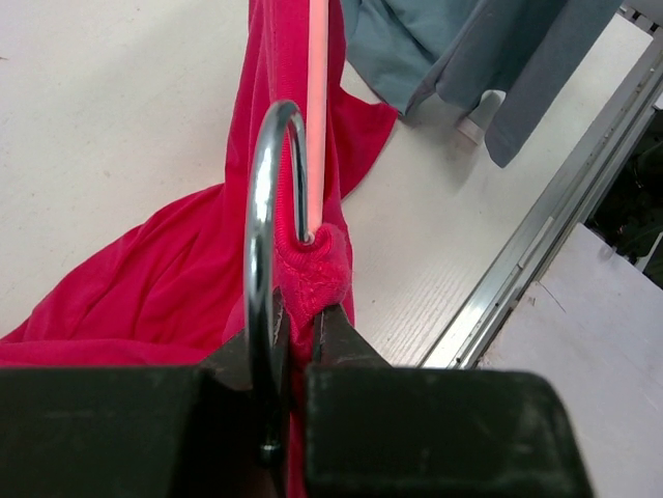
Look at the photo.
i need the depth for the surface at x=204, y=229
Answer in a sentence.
The surface at x=204, y=229 sits about 15.1 in away.

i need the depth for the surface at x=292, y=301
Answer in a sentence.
The surface at x=292, y=301 sits about 4.7 in away.

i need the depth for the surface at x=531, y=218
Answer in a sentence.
The surface at x=531, y=218 sits about 17.4 in away.

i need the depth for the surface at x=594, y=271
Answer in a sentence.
The surface at x=594, y=271 sits about 16.9 in away.

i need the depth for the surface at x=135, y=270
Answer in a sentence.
The surface at x=135, y=270 sits about 14.5 in away.

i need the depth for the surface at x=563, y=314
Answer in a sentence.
The surface at x=563, y=314 sits about 16.1 in away.

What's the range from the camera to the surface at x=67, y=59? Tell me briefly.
17.1 in.

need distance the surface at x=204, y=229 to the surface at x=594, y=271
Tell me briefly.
approx 15.9 in

